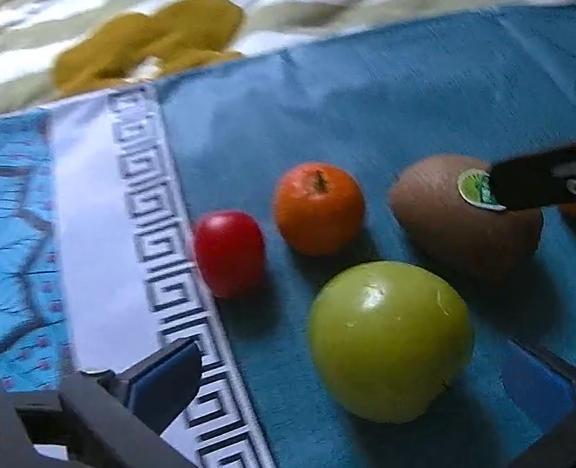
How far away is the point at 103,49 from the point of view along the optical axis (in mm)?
621

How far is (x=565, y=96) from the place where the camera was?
280 millimetres

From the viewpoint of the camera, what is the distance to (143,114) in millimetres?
276

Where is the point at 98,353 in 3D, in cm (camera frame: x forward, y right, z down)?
(20.1, -7.9, 4.9)

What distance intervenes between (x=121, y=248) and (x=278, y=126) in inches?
4.00

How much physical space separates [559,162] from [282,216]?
110mm

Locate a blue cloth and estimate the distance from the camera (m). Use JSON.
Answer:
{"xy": [431, 76], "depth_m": 0.288}

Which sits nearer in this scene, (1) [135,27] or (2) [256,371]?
(2) [256,371]

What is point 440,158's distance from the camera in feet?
0.691

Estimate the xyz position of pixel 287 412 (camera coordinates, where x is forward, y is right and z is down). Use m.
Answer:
(0.187, -0.001, 0.067)

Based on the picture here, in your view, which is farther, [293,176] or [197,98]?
[197,98]

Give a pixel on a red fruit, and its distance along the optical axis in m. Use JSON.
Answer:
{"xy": [228, 251], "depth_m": 0.202}

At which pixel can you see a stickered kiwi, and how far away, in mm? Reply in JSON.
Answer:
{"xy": [462, 231], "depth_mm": 194}

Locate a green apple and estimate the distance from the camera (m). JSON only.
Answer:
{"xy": [388, 341], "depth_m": 0.154}

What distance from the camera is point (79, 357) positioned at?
200mm

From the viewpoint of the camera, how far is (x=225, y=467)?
0.577 ft

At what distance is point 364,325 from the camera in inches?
6.16

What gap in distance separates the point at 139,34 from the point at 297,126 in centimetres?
45.5

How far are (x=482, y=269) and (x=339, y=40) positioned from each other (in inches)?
7.09

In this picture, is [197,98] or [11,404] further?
[197,98]

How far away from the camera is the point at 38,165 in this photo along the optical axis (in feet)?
0.844
